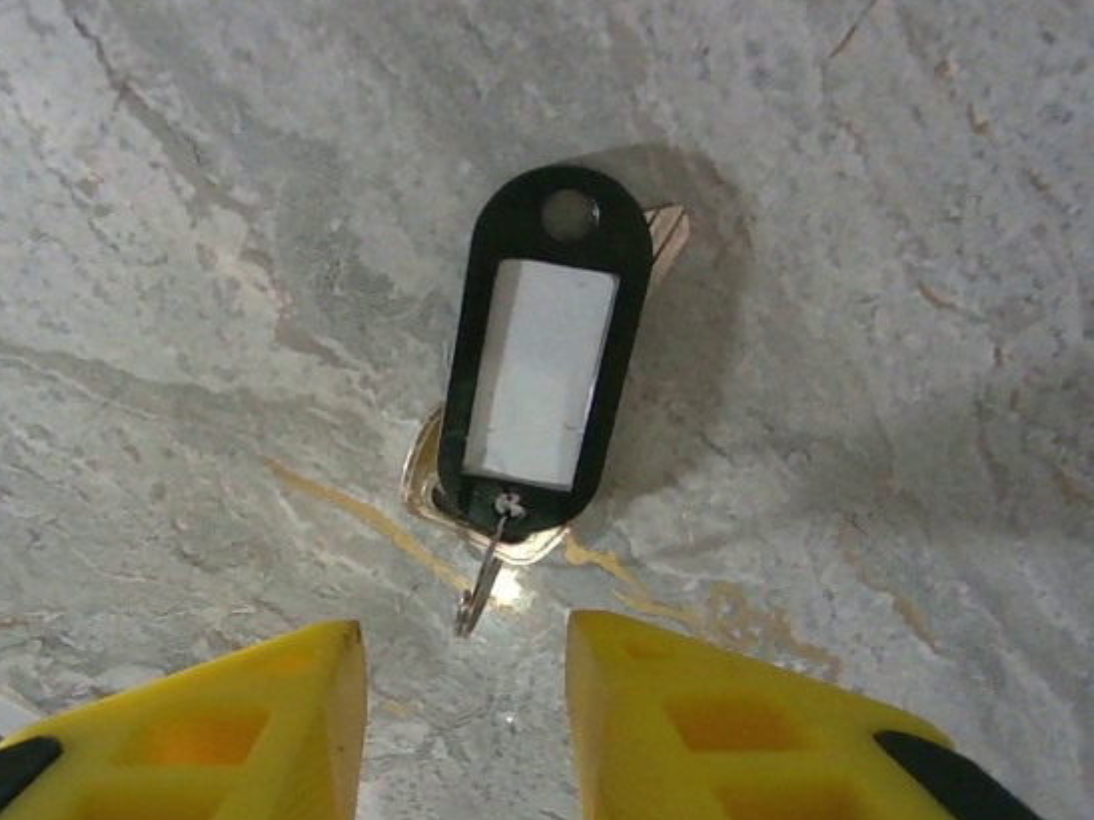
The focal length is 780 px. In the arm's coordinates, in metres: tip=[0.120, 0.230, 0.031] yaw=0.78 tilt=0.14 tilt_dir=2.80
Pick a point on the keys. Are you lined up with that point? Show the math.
Keys: at (540, 352)
Where the gripper would land: (473, 563)
Gap right in the picture ≈ 0.008 m
Gap up in the picture ≈ 0.033 m
Picture right, in the arm's axes = (cos(yaw), sin(yaw)) = (cos(0.78), sin(0.78)) = (0.711, 0.703)
Picture up, in the arm's axes = (-sin(yaw), cos(yaw)) = (-0.703, 0.711)
Move = gap right × picture right + gap up × picture up = 0.008 × (0.711, 0.703) + 0.033 × (-0.703, 0.711) = (-0.018, 0.029) m
Target = tip + move = (0.120, 0.230) + (-0.018, 0.029) = (0.102, 0.259) m
Distance to move = √((-0.018)² + 0.029²) = 0.034 m
Lined up (within 0.02 m)? 0.034 ≥ 0.02, so no
